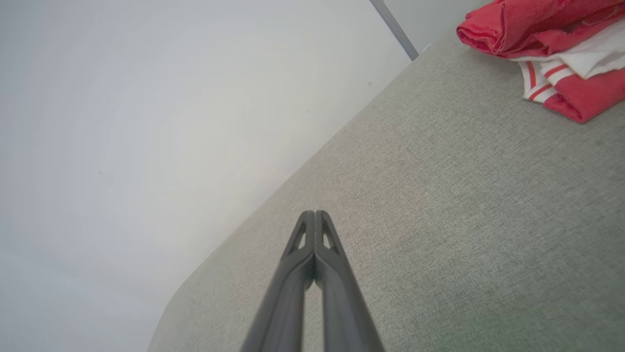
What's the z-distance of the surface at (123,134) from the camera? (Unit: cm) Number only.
59.8
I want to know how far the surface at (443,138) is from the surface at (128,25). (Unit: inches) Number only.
24.2
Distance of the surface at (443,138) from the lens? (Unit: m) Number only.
0.224
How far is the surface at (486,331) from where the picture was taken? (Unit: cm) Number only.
12.9
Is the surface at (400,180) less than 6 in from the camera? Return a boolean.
False
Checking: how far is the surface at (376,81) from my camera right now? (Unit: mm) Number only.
575
